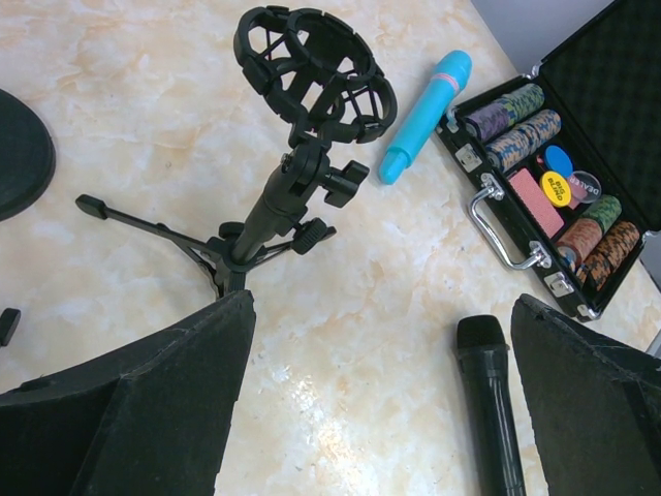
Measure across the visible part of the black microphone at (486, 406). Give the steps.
True span ≈ 3.9 cm
Edge pixels: (468, 409), (511, 404)
Apparent span = √((511 - 468)² + (409 - 404)²) = 43 px
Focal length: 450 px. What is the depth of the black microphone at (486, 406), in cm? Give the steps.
Depth = focal length · true span / apparent span = 450 · 3.9 / 43 = 40.8 cm
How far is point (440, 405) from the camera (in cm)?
41.2
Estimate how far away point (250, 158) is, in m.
0.407
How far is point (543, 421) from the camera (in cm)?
11.9
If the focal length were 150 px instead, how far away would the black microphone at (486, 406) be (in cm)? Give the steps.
Depth = focal length · true span / apparent span = 150 · 3.9 / 43 = 13.6 cm
